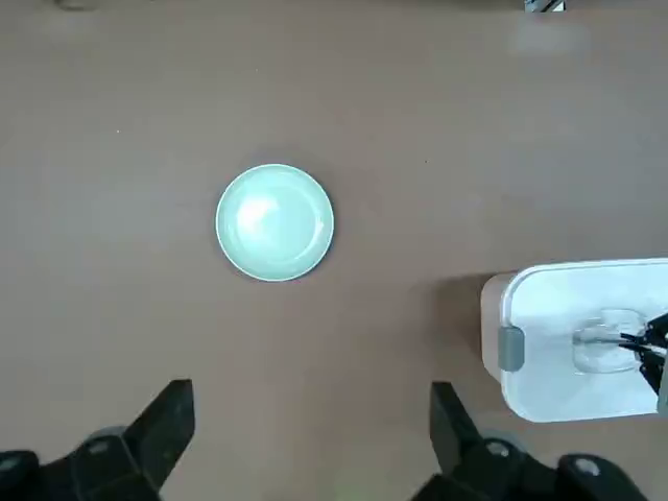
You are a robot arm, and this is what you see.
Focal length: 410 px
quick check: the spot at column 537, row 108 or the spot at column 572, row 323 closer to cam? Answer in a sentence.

The spot at column 572, row 323 sits closer.

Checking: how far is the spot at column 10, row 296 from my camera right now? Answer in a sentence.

Its depth is about 693 millimetres.

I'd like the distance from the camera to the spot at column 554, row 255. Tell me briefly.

Around 756 millimetres.

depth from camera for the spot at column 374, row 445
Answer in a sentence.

Its depth is about 748 millimetres.

